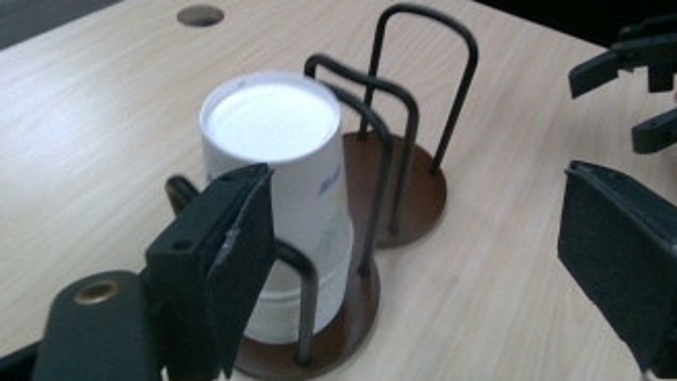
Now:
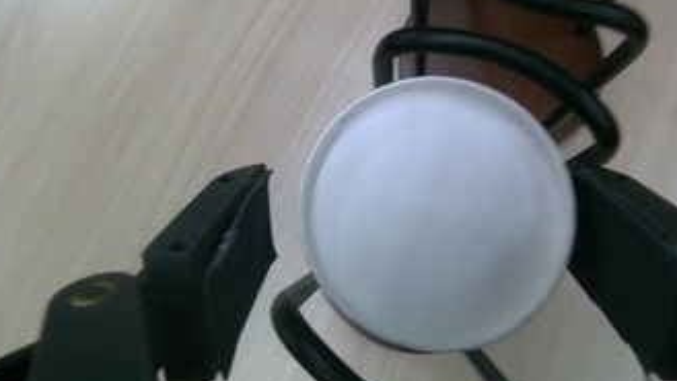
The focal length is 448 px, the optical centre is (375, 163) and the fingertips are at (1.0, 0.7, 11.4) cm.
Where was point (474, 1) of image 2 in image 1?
[364, 147]
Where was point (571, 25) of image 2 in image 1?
[427, 169]
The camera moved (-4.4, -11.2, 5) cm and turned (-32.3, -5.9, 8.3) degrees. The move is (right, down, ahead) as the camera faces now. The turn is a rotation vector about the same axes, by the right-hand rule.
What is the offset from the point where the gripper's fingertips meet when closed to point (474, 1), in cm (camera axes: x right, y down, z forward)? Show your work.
In image 1: (364, 147)
Lens distortion: small
With the camera's turn undone = (364, 147) rotated by (32.3, 5.9, -8.3) degrees = (390, -144)
Parallax in y = -144 − 1 = -145 px
Pixels from centre = -144 − 163 = -307 px
Depth = (focal length × move down − pixels from centre × move ahead) ÷ parallax = (448 × (-11.2) − (-307) × 5) ÷ (-145) = (-5017.6 − (-1535)) ÷ (-145) = -3482.6 ÷ (-145) = 24.0 cm
Right of the camera = (x − centre x) × depth ÷ focal length = (474 − 375) × 24.0 ÷ 448 = 5.3 cm
Down from the camera = (y − centre y) × depth ÷ focal length = (1 − 163) × 24.0 ÷ 448 = -8.7 cm
Offset = (right, down, depth) − fingertips = (5.3, -8.7, 24.0) − (1.0, 0.7, 11.4) = (4.3, -9.4, 12.6) cm
Between the fingers? no
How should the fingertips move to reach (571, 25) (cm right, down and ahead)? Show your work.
In image 1: (427, 169)
Lens distortion: small
With the camera's turn undone = (427, 169) rotated by (32.3, 5.9, -8.3) degrees = (469, -128)
Parallax in y = -128 − 25 = -153 px
Pixels from centre = -128 − 163 = -291 px
Depth = (focal length × move down − pixels from centre × move ahead) ÷ parallax = (448 × (-11.2) − (-291) × 5) ÷ (-153) = (-5017.6 − (-1455)) ÷ (-153) = -3562.6 ÷ (-153) = 23.3 cm
Right of the camera = (x − centre x) × depth ÷ focal length = (571 − 375) × 23.3 ÷ 448 = 10.2 cm
Down from the camera = (y − centre y) × depth ÷ focal length = (25 − 163) × 23.3 ÷ 448 = -7.2 cm
Offset = (right, down, depth) − fingertips = (10.2, -7.2, 23.3) − (1.0, 0.7, 11.4) = (9.2, -7.9, 11.9) cm
Between the fingers? no
